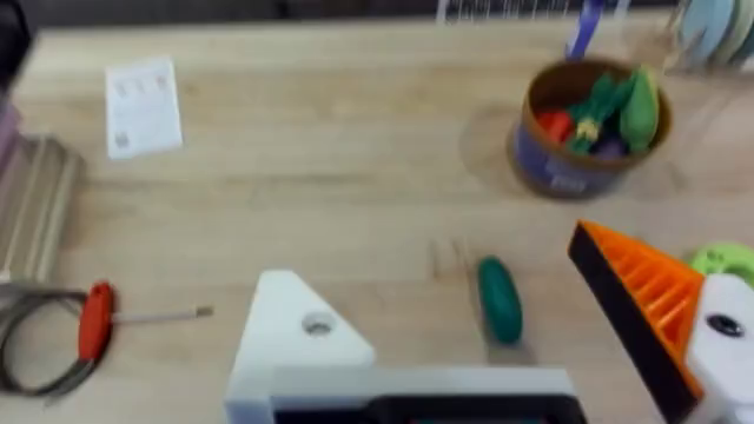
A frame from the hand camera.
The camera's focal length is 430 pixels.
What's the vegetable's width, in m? 0.036 m.
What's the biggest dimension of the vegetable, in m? 0.085 m.
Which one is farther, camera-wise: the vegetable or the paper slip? The paper slip.
